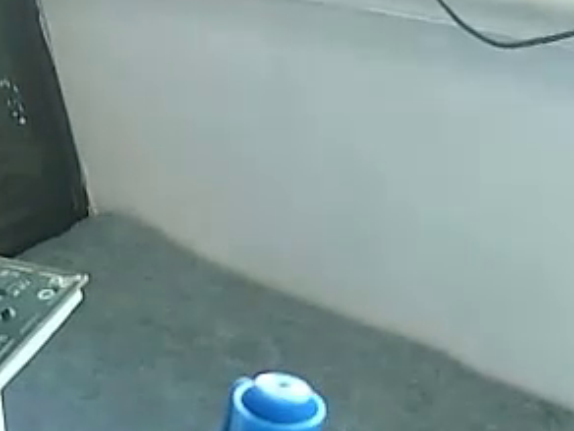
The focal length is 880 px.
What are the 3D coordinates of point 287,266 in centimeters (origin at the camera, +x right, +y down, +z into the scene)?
(0.1, 3.9, 67.4)

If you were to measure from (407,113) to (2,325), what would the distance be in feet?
1.176

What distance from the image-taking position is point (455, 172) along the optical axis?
529 millimetres

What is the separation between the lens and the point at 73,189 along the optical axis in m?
0.803

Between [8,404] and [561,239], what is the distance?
1.252ft

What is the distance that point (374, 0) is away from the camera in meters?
0.478

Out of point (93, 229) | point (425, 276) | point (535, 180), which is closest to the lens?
point (535, 180)

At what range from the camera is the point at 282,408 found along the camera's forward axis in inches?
4.79

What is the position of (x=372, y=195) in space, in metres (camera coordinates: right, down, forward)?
(0.056, -0.013, 0.584)

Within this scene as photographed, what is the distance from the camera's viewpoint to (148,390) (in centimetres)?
60.6

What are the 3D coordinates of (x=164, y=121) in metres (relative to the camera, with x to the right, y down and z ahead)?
(-0.094, -0.071, 0.691)

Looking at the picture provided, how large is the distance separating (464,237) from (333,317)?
14.9 cm

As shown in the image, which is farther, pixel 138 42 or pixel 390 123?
pixel 138 42

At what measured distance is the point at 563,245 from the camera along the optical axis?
0.504 metres

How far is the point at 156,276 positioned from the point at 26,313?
517 millimetres

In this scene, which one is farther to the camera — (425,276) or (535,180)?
(425,276)

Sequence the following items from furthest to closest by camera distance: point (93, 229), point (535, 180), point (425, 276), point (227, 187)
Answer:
point (93, 229) > point (227, 187) > point (425, 276) > point (535, 180)

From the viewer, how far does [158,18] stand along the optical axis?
0.637 meters

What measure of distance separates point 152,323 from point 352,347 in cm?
15.7

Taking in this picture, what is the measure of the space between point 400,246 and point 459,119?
0.111 metres

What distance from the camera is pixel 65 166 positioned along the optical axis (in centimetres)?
79.0

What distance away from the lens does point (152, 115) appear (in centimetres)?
69.8
